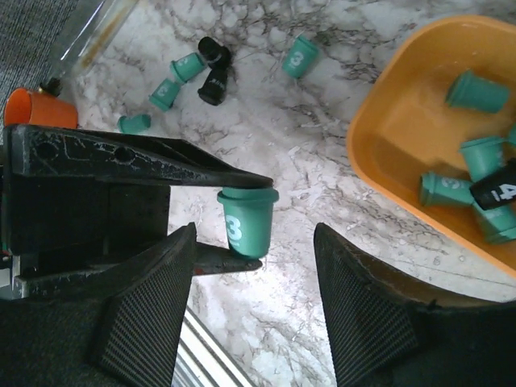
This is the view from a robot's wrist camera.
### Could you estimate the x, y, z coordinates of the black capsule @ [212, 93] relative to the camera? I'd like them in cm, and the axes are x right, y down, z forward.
[-6.2, -13.5, 41.7]

